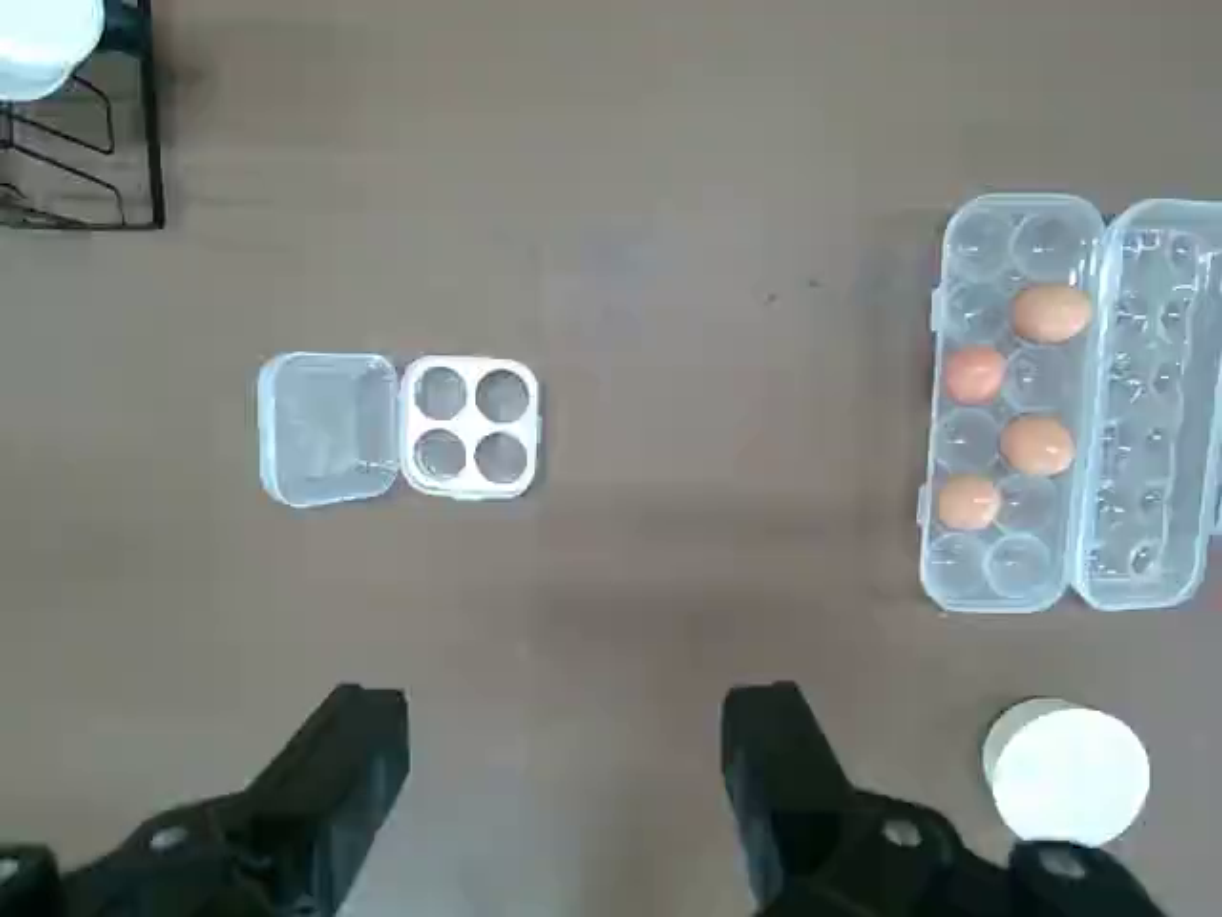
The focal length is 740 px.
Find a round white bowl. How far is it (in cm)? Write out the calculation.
Pixel: (1066, 768)
Edge pixels: (982, 763), (1151, 781)
Span in the image = √((1151 - 982)² + (781 - 763)²) = 170 px
Actual span ≈ 12.8 cm
Distance = focal length · actual span / span in the image = 740 · 12.8 / 170 = 55.7 cm
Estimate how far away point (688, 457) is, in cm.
58.2
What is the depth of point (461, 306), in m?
0.57
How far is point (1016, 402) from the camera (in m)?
0.55
